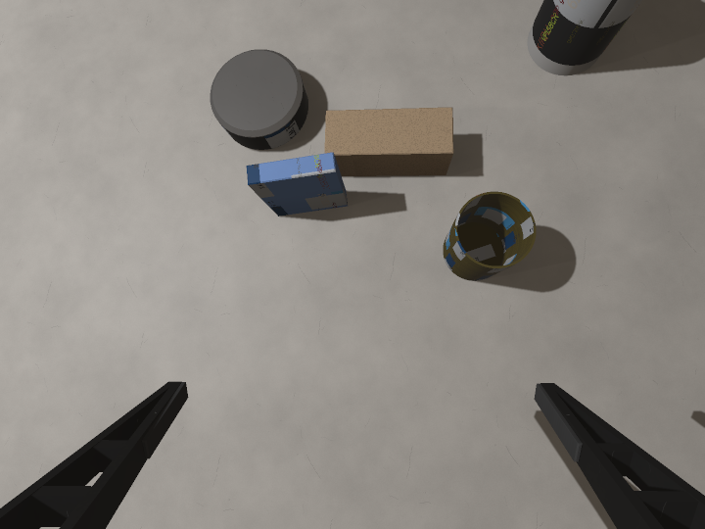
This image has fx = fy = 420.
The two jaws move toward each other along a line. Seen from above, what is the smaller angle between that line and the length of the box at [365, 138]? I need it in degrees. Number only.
1
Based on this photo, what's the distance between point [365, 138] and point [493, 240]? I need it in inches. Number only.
5.5
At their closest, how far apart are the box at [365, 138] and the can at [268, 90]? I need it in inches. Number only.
1.2
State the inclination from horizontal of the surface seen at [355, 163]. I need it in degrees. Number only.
90
